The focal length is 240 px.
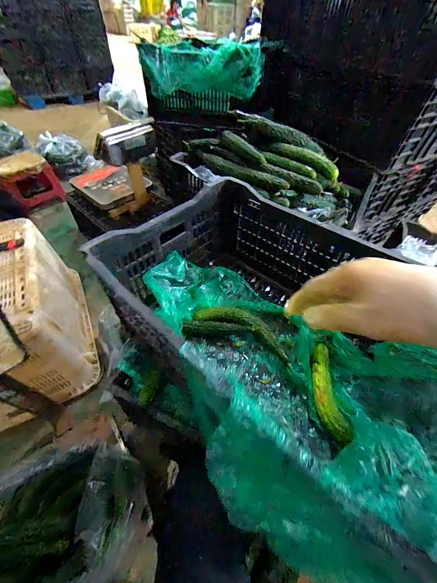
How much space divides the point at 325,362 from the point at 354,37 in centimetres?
96.3

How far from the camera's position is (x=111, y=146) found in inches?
33.62

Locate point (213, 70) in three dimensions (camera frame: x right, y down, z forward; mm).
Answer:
(-18, -731, 797)

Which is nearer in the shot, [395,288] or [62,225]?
[395,288]

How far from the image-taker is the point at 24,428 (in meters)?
0.816

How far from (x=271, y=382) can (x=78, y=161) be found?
222.2cm

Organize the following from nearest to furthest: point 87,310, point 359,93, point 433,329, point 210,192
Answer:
point 433,329 → point 210,192 → point 359,93 → point 87,310

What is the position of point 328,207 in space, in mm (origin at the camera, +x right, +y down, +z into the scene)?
(340, -260, 743)

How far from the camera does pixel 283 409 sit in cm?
45.0

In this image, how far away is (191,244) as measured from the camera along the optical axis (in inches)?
23.61

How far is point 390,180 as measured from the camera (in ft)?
2.749

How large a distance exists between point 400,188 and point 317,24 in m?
0.629

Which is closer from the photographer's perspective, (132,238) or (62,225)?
(132,238)

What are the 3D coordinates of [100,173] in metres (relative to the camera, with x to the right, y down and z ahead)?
(-0.608, -0.610, 1.239)

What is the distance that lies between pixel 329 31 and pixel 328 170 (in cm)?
52.2

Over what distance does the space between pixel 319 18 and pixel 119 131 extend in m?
0.762

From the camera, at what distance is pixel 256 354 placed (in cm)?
52.4

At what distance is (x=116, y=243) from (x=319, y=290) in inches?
14.26

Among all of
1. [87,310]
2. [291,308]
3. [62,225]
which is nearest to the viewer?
[291,308]

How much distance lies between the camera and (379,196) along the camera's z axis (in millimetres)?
882

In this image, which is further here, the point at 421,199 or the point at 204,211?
the point at 421,199

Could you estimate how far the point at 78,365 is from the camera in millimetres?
847

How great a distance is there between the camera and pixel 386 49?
0.676 m
